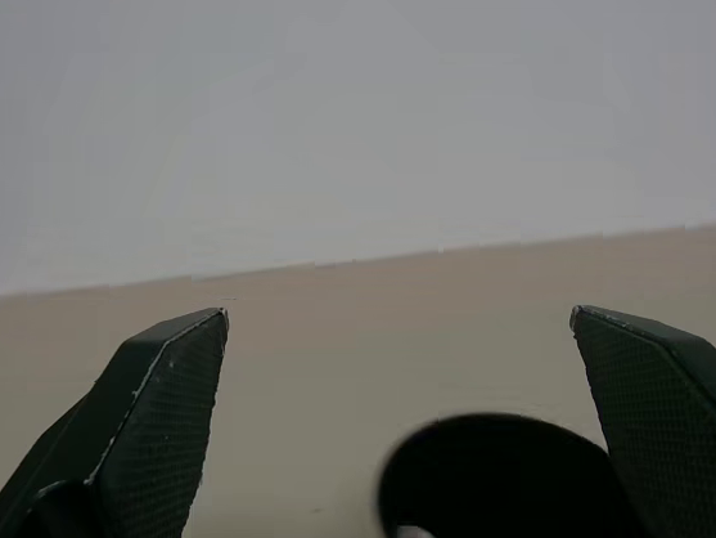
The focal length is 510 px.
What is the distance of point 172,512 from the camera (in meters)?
0.07

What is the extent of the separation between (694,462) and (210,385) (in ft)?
0.25

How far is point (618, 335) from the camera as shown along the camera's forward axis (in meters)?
0.09

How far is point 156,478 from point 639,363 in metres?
0.07

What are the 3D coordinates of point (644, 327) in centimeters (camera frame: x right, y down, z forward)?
(4.7, 1.0, 8.2)

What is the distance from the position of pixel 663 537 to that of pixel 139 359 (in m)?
0.08

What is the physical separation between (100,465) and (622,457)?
0.261 ft

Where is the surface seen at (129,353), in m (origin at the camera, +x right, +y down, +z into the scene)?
(-0.032, 0.012, 0.071)

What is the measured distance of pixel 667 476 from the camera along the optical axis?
71 millimetres

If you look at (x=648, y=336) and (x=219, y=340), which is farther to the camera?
(x=219, y=340)

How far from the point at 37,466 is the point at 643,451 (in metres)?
0.09

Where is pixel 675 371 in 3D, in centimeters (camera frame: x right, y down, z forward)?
(4.5, 1.5, 7.0)

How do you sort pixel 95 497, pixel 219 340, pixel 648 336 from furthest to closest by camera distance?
pixel 219 340 > pixel 648 336 > pixel 95 497

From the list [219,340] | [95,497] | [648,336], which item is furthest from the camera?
[219,340]

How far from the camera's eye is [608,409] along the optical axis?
0.09m

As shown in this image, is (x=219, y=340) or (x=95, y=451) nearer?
(x=95, y=451)

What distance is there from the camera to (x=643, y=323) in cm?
8.4

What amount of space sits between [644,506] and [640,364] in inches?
0.88

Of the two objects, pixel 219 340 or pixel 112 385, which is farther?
pixel 219 340

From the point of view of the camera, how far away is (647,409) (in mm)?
76

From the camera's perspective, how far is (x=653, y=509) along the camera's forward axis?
7.5cm

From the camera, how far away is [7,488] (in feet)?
0.19

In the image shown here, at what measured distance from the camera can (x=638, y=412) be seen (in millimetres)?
79
